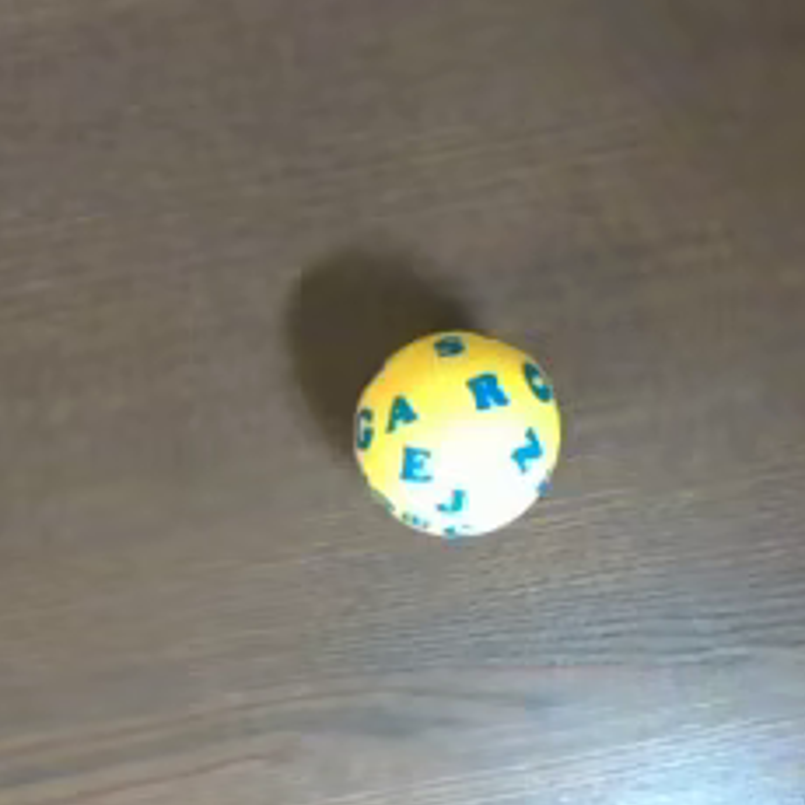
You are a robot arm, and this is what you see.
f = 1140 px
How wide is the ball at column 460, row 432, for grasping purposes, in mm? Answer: It's about 63 millimeters across.
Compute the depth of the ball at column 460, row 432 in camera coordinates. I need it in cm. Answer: The depth is 34.2 centimeters.
